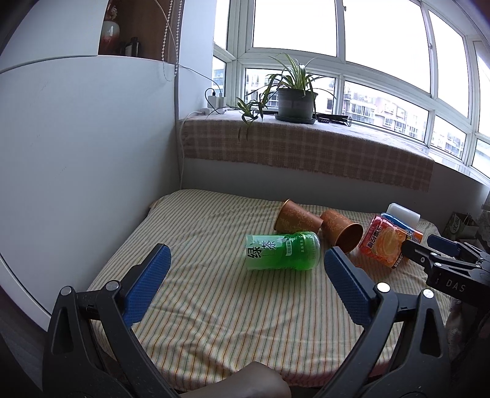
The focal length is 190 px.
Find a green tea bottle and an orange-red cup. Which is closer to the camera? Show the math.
Green tea bottle: pixel (296, 250), depth ≈ 26.9 cm
Orange-red cup: pixel (351, 235), depth ≈ 33.3 cm
Comparison: 26.9 < 33.3
Closer to the camera: green tea bottle
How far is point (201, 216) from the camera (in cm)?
42.8
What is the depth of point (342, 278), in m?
0.080
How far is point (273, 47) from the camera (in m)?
0.982
